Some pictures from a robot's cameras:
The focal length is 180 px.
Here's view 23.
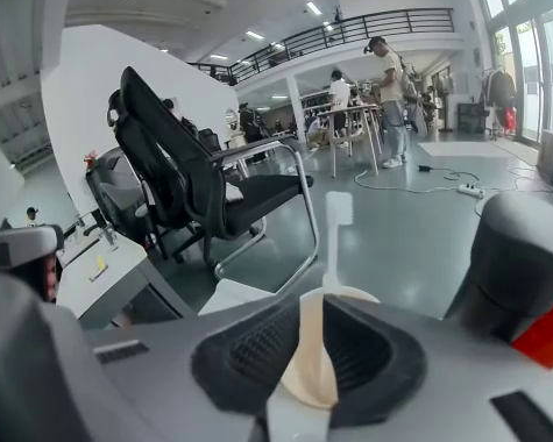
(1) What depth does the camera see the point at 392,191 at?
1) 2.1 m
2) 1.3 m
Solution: 2
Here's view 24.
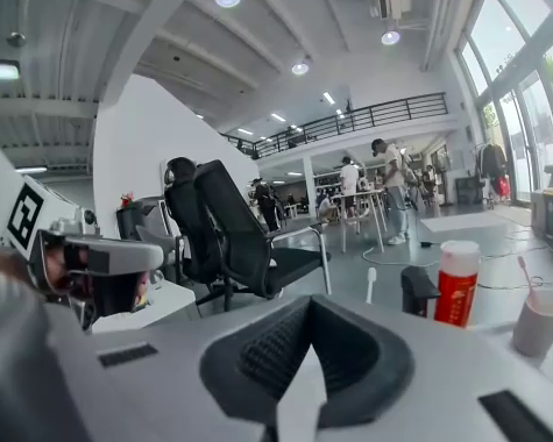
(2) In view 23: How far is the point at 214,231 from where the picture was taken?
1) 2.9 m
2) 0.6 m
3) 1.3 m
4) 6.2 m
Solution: 2
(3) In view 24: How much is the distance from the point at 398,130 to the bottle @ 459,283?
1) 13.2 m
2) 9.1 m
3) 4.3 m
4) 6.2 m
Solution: 4
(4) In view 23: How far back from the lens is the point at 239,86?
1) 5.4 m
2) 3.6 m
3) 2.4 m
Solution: 1
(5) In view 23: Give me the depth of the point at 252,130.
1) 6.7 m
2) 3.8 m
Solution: 2
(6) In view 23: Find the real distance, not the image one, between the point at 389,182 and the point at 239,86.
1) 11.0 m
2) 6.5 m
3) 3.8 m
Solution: 2
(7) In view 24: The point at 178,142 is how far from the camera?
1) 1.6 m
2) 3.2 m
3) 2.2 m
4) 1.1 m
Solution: 2
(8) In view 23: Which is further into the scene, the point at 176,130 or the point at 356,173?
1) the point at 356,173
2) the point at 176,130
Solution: 1
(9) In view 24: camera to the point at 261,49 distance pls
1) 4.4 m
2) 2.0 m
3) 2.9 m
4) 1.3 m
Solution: 1
